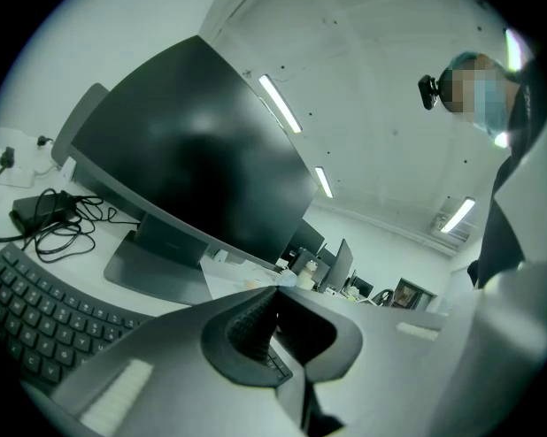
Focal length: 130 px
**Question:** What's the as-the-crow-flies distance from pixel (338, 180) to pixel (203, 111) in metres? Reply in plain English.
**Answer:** The 3D distance between pixel (338, 180) and pixel (203, 111) comes to 4.18 m.

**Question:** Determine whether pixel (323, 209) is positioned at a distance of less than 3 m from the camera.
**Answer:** No

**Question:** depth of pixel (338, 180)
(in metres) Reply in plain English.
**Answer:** The camera is separated from pixel (338, 180) by 3.68 m.

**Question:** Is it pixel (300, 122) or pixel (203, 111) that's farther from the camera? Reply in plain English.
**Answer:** In terms of distance to the camera, between pixel (300, 122) and pixel (203, 111) the larger belongs to pixel (300, 122).

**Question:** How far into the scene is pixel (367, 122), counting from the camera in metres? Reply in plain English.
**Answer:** In camera coordinates, pixel (367, 122) has a depth of 1.83 m.

